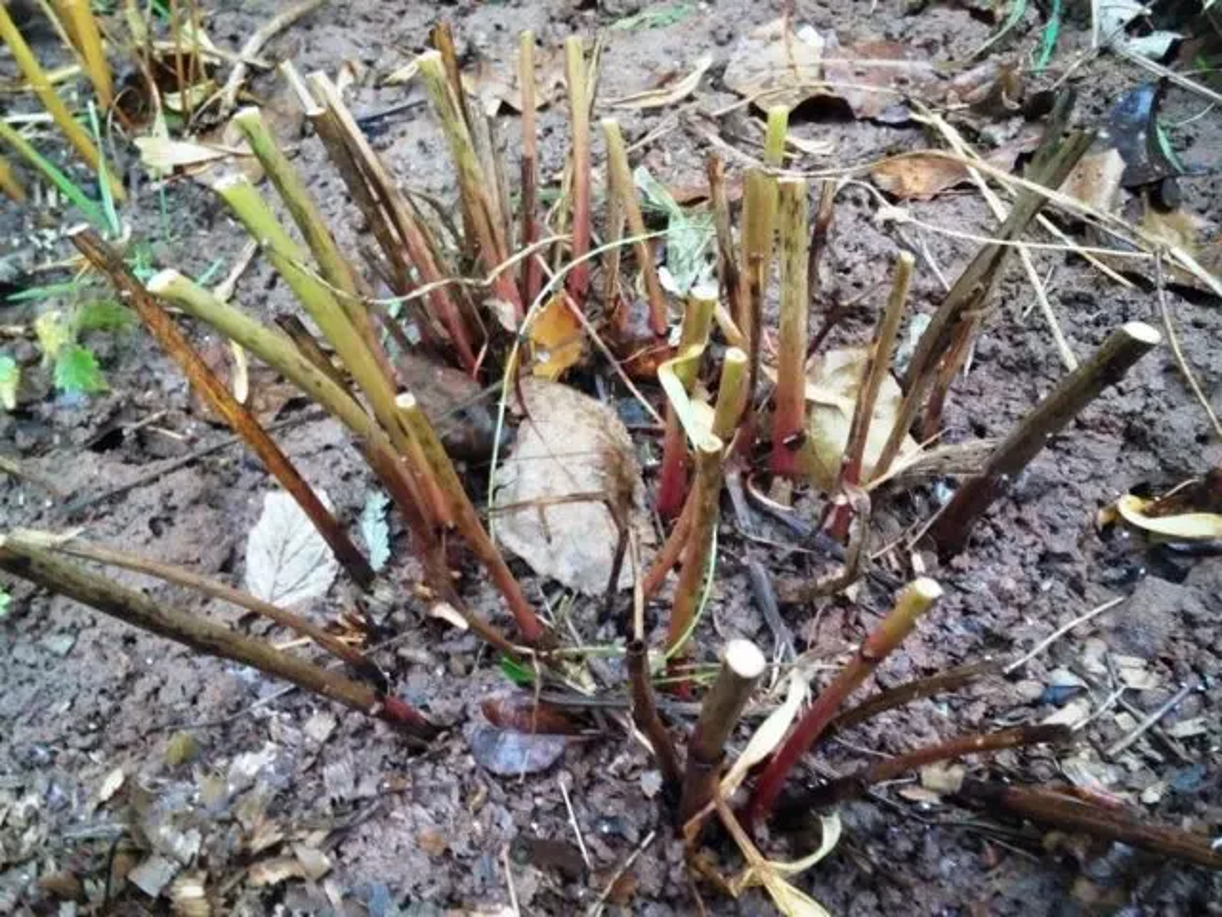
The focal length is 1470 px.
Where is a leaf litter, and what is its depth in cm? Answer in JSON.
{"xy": [569, 488], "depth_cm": 51.2}
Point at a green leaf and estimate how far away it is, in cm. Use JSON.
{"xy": [375, 530], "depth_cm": 52.3}
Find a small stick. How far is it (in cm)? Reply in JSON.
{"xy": [222, 400], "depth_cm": 42.7}
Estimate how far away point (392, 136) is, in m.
0.66
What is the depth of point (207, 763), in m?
0.48
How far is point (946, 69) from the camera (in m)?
0.65
